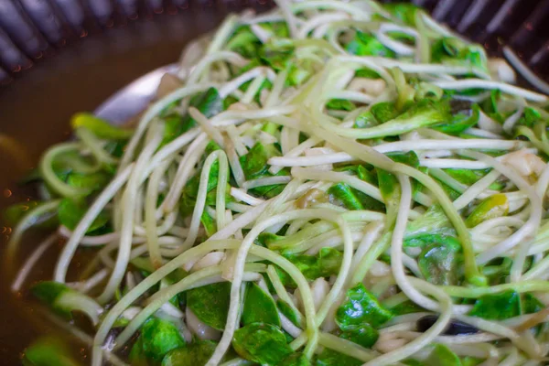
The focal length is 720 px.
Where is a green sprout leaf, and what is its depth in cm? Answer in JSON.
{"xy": [100, 127], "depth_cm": 20.9}
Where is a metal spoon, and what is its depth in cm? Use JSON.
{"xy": [133, 97], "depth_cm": 22.4}
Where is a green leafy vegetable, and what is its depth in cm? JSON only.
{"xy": [411, 119], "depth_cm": 18.0}
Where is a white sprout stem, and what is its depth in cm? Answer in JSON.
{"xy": [129, 214], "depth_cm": 18.2}
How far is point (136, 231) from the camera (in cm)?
18.2
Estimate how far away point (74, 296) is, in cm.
17.6
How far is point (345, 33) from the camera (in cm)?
21.5
